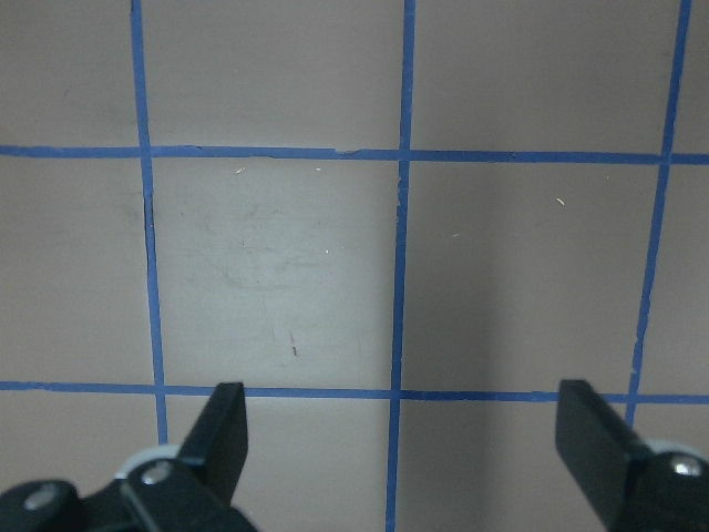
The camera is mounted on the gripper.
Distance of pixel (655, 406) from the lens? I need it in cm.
53.0 centimeters
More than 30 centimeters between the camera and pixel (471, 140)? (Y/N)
Y
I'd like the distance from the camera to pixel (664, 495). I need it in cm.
9.1 centimeters
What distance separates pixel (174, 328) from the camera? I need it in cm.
51.6 centimeters
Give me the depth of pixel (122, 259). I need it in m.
0.502 meters
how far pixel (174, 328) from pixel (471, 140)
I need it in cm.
34.0 centimeters
